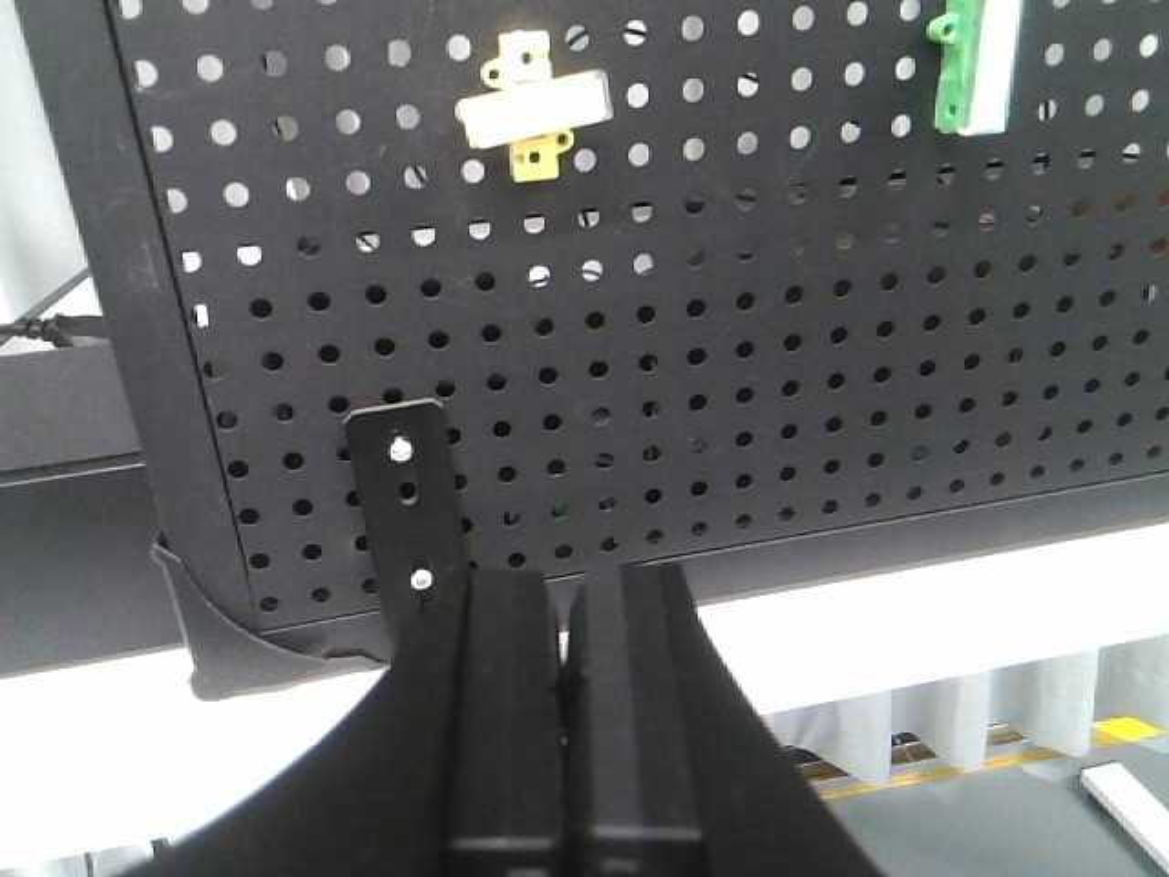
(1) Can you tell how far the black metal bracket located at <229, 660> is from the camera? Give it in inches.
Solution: 11 inches
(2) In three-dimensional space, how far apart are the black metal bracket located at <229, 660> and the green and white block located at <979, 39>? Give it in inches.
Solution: 11 inches
